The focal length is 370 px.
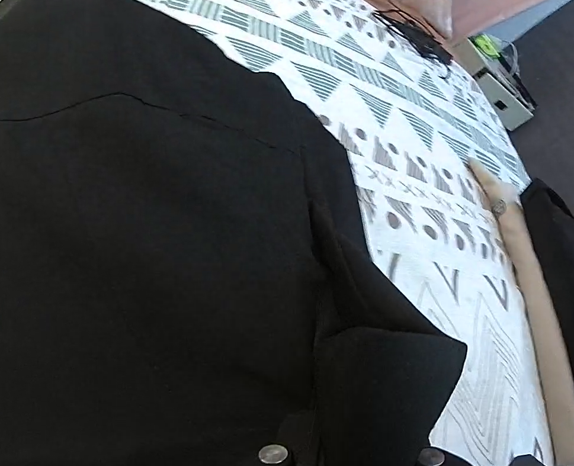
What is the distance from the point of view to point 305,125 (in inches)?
10.57

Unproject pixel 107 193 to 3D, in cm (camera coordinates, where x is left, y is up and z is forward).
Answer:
(8.7, 2.2, 16.0)

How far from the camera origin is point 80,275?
141 mm

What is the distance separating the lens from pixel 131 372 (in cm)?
13.5

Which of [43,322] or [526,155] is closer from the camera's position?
[43,322]

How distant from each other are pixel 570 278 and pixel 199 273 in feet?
1.297

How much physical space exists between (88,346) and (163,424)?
0.146 feet

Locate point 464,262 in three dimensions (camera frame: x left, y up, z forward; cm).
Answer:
(-16.7, -2.4, 31.6)

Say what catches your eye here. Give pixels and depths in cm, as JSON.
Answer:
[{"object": "patterned white bedspread", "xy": [449, 140], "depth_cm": 46.9}, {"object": "black garment", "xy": [105, 224], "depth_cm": 15.3}]

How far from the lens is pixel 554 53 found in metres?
1.285

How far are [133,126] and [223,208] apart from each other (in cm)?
6.9

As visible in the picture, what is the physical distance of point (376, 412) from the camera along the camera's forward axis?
7.0cm

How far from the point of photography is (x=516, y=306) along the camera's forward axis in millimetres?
333

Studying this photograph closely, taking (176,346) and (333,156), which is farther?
(333,156)

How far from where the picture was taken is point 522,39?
1.452 metres

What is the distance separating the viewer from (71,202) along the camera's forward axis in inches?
5.82

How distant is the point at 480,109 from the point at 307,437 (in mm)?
760

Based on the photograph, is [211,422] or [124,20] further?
[124,20]
